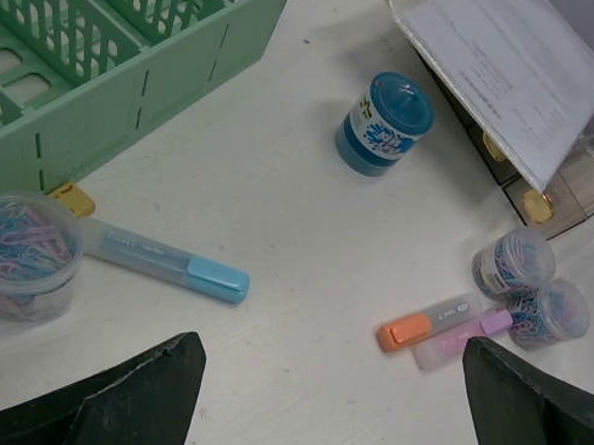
Of the two upright gridlines in a rule-of-thirds overlay, which one, left or right, is more distant from the paperclip jar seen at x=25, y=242?
=> right
In the camera's view, which direction should the gripper travel to reach the paperclip jar, right or left?
=> left
